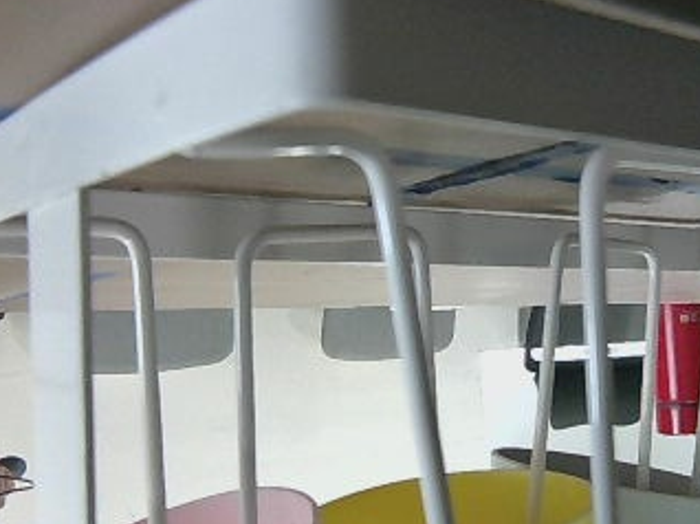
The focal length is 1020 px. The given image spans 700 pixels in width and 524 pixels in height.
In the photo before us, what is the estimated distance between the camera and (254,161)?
0.19 metres

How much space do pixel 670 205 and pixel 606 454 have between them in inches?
5.96

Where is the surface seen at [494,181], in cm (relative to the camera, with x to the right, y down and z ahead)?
(3.2, -1.8, 22.3)

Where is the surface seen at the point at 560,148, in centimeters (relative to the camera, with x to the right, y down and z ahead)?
(3.9, -2.1, 18.8)

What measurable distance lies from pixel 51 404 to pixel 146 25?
0.05 metres

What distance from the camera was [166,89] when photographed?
110 millimetres

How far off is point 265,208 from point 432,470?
11.8cm

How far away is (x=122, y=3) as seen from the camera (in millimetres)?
109

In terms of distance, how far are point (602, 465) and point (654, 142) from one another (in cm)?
4.8

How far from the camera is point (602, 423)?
0.455ft

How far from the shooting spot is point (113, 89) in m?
0.12

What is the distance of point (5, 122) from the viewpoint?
15.4 centimetres

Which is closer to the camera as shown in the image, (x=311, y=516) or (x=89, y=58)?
(x=89, y=58)

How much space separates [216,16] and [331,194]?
0.432 ft

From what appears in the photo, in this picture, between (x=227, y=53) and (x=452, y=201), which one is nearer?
(x=227, y=53)

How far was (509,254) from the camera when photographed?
0.27 metres

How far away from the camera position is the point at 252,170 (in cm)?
20.0

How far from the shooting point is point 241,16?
0.318ft

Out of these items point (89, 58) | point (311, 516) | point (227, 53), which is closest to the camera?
point (227, 53)

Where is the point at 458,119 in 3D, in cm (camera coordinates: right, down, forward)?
(1.0, -1.4, 9.7)

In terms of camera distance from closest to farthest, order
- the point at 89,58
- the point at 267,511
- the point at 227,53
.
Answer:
1. the point at 227,53
2. the point at 89,58
3. the point at 267,511
